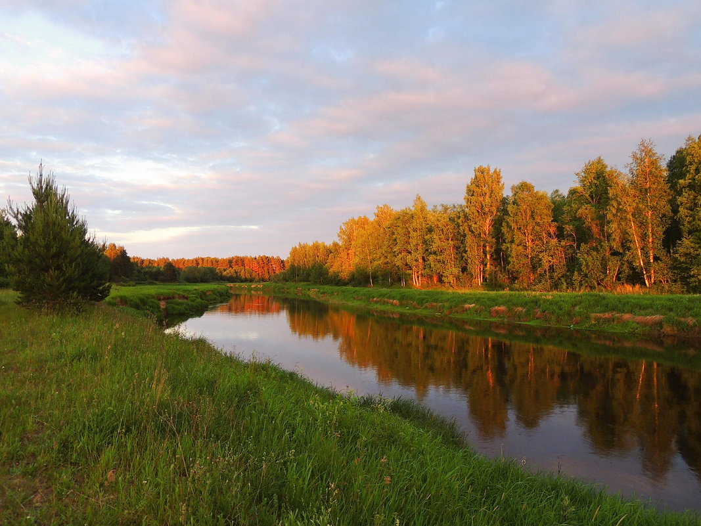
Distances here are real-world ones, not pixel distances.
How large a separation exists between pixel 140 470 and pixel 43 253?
47.9 feet

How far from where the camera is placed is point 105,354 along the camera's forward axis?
827 cm

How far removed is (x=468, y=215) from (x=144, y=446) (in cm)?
5456

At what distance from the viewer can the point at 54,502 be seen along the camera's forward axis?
11.7 ft

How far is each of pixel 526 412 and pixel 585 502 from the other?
24.2 ft

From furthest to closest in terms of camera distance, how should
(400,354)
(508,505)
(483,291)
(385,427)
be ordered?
(483,291), (400,354), (385,427), (508,505)

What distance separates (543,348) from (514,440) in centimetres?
1450

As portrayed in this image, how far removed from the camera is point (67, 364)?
25.2 ft

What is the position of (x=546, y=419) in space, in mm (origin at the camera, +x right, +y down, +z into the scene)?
(6573, 5254, 12219)

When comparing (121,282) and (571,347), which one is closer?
(571,347)

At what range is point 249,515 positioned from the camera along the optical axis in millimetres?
3641

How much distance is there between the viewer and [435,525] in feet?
13.5

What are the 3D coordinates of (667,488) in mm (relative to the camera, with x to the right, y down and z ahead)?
(7020, 4985, 8078)

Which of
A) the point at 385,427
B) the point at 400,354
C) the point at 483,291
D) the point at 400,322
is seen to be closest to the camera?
the point at 385,427

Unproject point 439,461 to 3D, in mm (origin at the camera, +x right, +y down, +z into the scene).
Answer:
(1524, 3394, 6227)

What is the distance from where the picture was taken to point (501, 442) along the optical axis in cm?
1025

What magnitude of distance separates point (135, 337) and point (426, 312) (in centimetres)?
3417

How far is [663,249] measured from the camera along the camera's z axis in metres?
32.3

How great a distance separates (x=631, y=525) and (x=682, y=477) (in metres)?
4.95

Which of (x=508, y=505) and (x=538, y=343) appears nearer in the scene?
(x=508, y=505)

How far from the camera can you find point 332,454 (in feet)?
17.0

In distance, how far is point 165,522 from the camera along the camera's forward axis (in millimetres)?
3398

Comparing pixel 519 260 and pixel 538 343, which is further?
pixel 519 260
